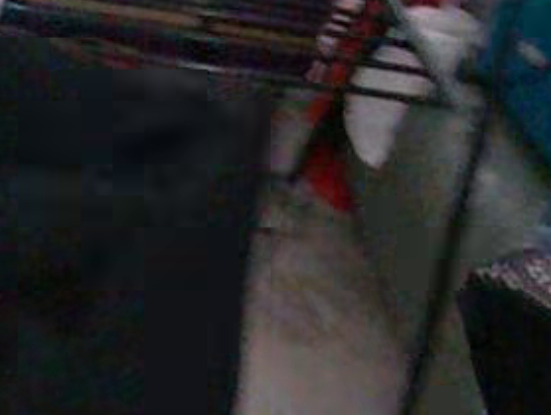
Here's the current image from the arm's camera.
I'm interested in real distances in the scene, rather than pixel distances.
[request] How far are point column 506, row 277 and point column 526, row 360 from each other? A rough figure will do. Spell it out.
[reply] one centimetre
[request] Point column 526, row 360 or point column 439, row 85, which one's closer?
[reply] point column 526, row 360
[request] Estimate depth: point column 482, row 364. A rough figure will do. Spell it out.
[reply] ten centimetres
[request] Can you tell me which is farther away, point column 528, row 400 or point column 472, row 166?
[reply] point column 472, row 166
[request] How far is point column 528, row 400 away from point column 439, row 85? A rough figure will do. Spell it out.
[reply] eighty-one centimetres
